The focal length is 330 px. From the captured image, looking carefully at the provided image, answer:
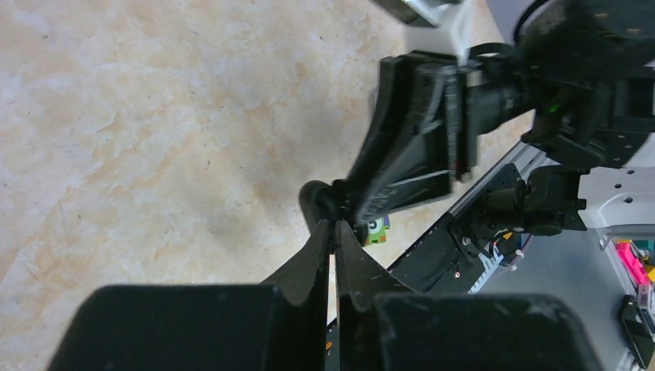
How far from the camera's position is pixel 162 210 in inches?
12.89

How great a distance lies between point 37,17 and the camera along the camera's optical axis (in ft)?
0.973

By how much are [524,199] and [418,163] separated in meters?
0.296

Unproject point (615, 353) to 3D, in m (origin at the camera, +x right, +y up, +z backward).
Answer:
(0.578, -0.343, -0.676)

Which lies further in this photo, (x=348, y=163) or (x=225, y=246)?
(x=348, y=163)

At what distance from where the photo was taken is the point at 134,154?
32.1 centimetres

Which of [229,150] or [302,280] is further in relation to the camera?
[229,150]

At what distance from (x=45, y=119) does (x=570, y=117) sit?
44.7 centimetres

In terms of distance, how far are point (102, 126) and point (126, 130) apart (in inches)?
0.77

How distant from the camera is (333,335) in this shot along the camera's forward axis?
0.200 ft

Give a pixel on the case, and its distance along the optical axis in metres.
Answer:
[317,202], 0.250 metres

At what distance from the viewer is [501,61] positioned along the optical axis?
10.24 inches

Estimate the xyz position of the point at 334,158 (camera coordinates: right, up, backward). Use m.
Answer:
(0.001, 0.034, -0.426)

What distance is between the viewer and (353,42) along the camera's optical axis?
0.461 meters

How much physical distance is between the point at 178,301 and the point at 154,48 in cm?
38.1

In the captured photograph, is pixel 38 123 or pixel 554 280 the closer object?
pixel 38 123

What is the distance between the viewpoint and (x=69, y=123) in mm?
299

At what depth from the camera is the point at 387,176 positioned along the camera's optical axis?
0.243 meters
